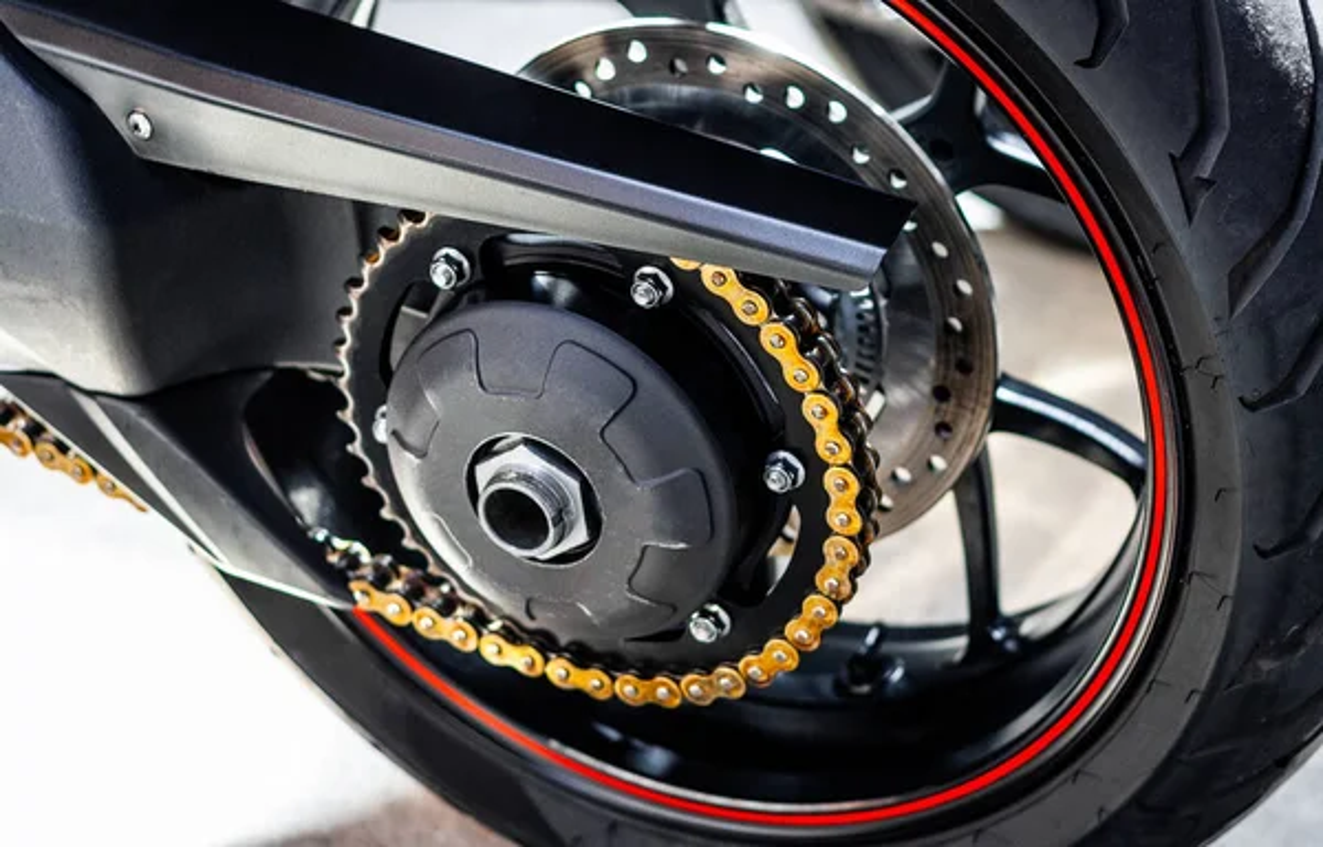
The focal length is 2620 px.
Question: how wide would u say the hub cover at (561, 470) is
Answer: Approximately 16 cm

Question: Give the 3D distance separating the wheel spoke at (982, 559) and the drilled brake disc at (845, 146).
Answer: Approximately 23 cm

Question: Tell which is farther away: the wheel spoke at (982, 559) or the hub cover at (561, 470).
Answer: The wheel spoke

